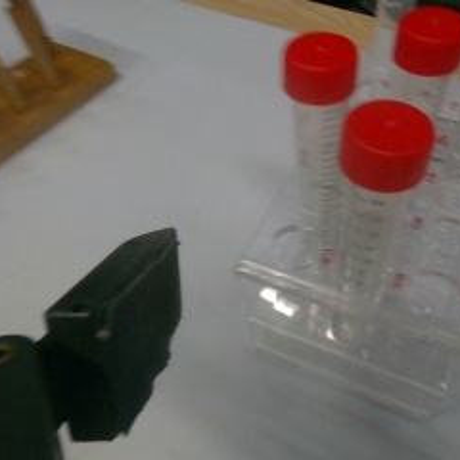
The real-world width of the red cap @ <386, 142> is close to 19 mm.
